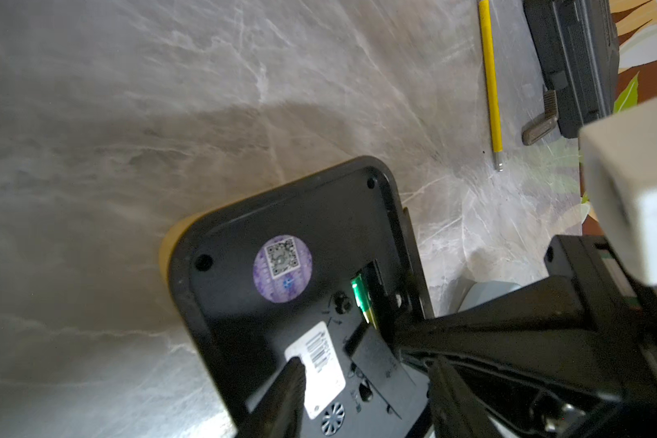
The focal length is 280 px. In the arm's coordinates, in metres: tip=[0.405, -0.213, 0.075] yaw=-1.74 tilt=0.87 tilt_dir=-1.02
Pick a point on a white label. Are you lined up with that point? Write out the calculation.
White label: at (326, 382)
Spot straight below the gripper: (326, 352)
Error right in the image ≈ 0.001 m
Error up in the image ≈ -0.011 m
Image right, in the arm's axes = (cos(yaw), sin(yaw)) = (cos(-1.74), sin(-1.74)) = (-0.168, -0.986)
Image up, in the arm's axes = (-sin(yaw), cos(yaw)) = (0.986, -0.168)
Move = error right × image right + error up × image up = 0.001 × (-0.168, -0.986) + (-0.011) × (0.986, -0.168) = (-0.011, 0.001) m
New position = tip + move = (0.405, -0.213) + (-0.011, 0.001) = (0.394, -0.212) m
Distance to move = √((-0.011)² + 0.001²) = 0.011 m
Lined up (within 0.02 m)? 0.011 < 0.02, so yes
